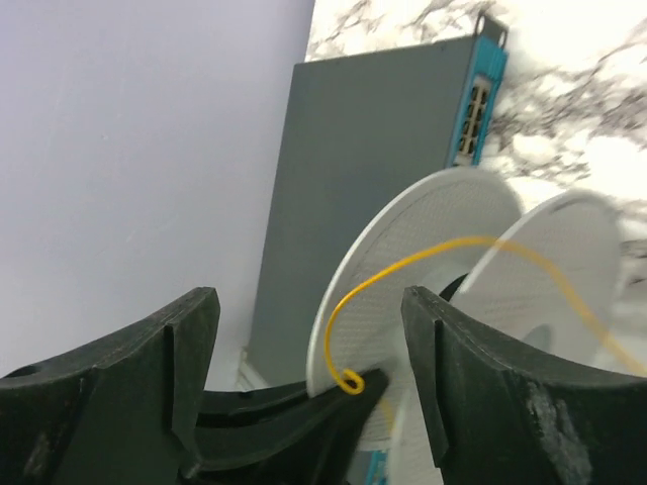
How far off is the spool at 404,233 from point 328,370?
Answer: Approximately 8.4 cm.
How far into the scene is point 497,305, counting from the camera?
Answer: Approximately 17.5 cm.
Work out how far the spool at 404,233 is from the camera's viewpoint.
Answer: Approximately 20.5 cm.
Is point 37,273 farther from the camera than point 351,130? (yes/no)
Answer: Yes.
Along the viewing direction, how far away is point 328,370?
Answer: Approximately 21.4 cm.
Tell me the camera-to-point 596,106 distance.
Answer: Approximately 28.1 cm.
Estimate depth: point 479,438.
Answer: Approximately 7.9 cm.
